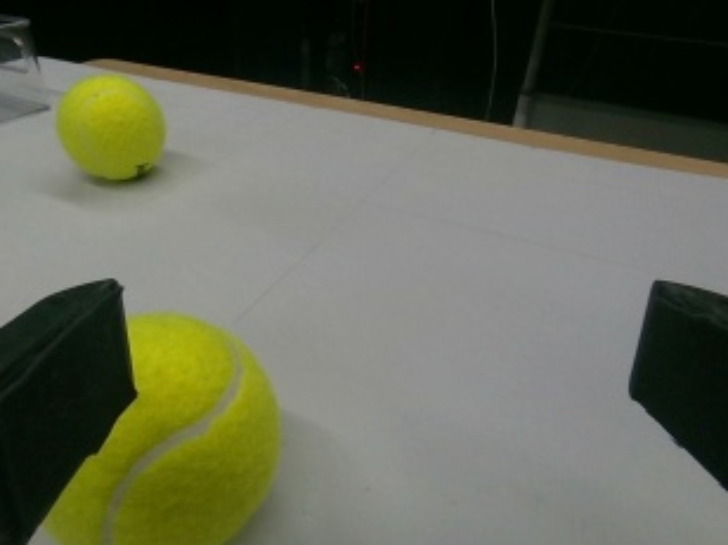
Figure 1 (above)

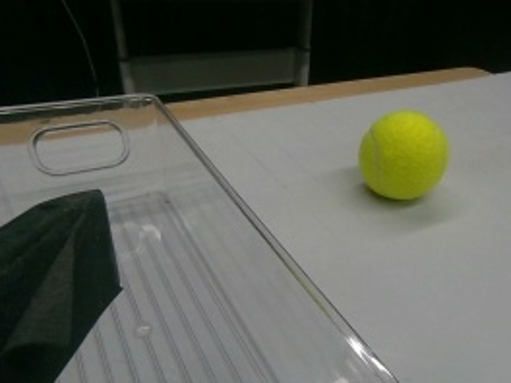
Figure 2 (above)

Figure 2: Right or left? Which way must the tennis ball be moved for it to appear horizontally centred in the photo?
left

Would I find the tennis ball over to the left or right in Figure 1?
left

